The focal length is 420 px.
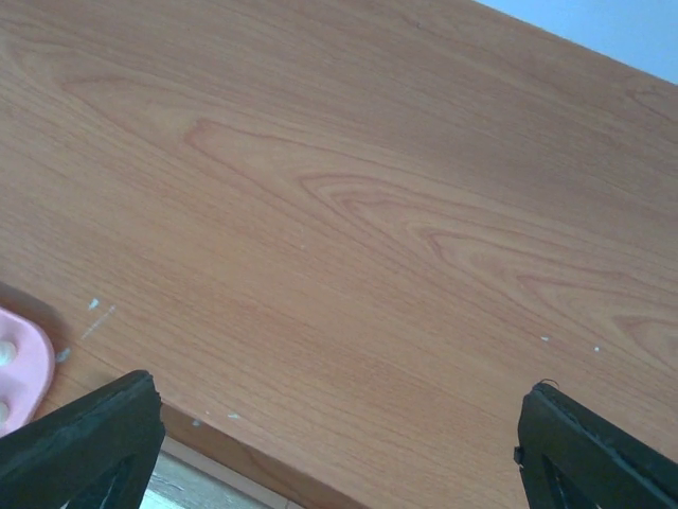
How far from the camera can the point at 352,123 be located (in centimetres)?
30.7

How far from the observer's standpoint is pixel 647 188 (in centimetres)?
30.0

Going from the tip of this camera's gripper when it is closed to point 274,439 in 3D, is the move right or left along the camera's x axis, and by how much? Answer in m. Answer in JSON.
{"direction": "left", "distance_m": 0.042}

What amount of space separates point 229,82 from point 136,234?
13.2 centimetres

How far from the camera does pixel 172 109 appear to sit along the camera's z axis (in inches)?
12.09

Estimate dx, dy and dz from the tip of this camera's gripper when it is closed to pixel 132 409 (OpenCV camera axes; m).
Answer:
(-0.041, -0.004, -0.015)

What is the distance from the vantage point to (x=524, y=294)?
28.4cm

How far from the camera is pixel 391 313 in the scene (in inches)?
11.05

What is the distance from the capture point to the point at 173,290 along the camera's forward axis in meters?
0.28

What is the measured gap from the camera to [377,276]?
0.936ft

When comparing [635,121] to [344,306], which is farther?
[635,121]

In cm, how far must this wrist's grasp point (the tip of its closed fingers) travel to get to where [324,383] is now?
18.3

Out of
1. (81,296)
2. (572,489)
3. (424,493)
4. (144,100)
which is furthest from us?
(144,100)

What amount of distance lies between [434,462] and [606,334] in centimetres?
14.5

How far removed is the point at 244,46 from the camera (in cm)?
31.8

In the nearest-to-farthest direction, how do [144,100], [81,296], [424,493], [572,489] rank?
[572,489] → [424,493] → [81,296] → [144,100]

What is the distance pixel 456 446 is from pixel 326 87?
0.27 m

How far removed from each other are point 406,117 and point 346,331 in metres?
0.16

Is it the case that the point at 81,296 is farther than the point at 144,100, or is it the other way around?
the point at 144,100

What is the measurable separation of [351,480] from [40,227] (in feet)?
0.89

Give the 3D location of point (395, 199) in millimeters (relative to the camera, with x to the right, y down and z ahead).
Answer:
(40, -38, 296)

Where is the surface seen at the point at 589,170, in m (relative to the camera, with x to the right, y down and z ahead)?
(0.184, -0.061, 0.302)

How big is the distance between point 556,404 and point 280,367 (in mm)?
215

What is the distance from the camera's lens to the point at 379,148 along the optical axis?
0.994 feet

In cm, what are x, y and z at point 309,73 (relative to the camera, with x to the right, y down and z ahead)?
(-2.3, -13.7, 31.4)

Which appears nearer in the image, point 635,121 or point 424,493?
point 424,493

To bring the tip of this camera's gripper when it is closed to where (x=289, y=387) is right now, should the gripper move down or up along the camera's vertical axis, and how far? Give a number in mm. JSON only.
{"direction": "down", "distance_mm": 53}
